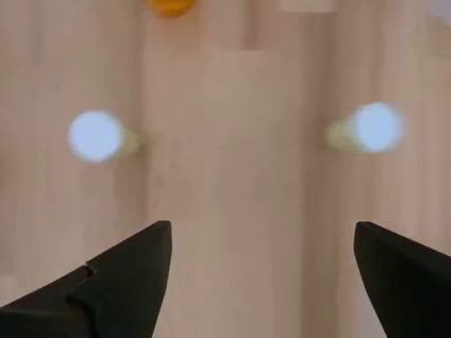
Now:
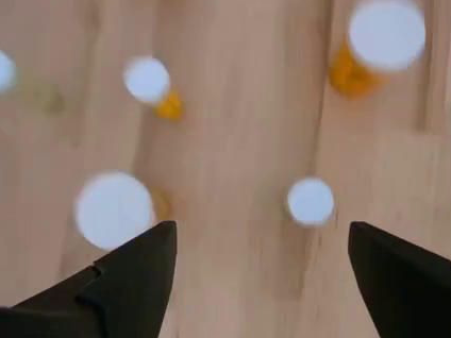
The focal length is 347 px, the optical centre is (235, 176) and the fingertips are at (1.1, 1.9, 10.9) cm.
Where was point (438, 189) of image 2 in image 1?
[277, 108]
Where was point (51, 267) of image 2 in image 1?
out of view
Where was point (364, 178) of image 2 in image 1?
[198, 104]
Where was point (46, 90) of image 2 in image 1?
out of view
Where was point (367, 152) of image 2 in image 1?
[198, 75]
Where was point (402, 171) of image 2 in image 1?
[238, 92]
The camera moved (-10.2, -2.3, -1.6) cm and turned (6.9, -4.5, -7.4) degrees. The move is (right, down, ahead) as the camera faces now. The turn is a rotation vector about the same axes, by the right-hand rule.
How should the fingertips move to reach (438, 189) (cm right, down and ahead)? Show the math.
Same point in image 1: (277, 108)
Lens distortion: small
Without the rotation = (277, 108) rotated by (-6.9, 4.5, 7.4) degrees = (310, 158)
Shift in x = 310 − 438 = -128 px
Pixels from centre = 310 − 235 = 75 px
Depth = (focal length × move right − pixels from centre × move ahead) / shift = (347 × (-10.2) − 75 × (-1.6)) / (-128) = (-3539.4 − (-120)) / (-128) = -3419.4 / (-128) = 26.7 cm
Right of the camera ≈ 15.8 cm
Down from the camera ≈ 1.0 cm
Offset = (right, down, depth) − fingertips = (15.8, 1.0, 26.7) − (1.1, 1.9, 10.9) = (14.7, -0.9, 15.8) cm
If I closed now, would that point be between the fingertips? no
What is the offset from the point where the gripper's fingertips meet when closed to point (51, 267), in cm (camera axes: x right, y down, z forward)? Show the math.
Same point in image 1: out of view, so can't triangulate
Depth by eye ≈ 26.8 cm
Right of the camera ≈ -14.4 cm
Down from the camera ≈ 7.1 cm
Offset = (right, down, depth) − fingertips = (-14.4, 7.1, 26.8) − (1.1, 1.9, 10.9) = (-15.5, 5.2, 15.9) cm
If I closed now, would that point be between the fingertips? no
